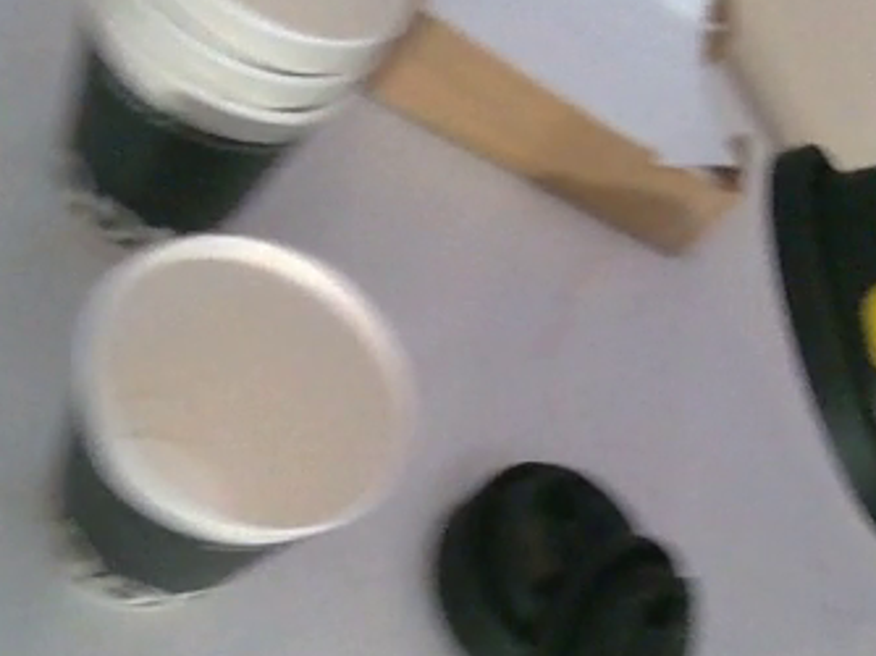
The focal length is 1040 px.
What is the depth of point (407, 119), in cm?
51.7
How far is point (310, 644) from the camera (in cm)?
36.5
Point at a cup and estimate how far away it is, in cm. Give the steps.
Pixel: (245, 400)
Endpoints: (236, 237), (236, 573)
Size in pixels = 573 - 237 = 336 px
Physical size: about 9.5 cm
Distance = focal length * physical size / size in pixels = 1040 * 9.5 / 336 = 29.4 cm
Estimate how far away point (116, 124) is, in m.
0.328
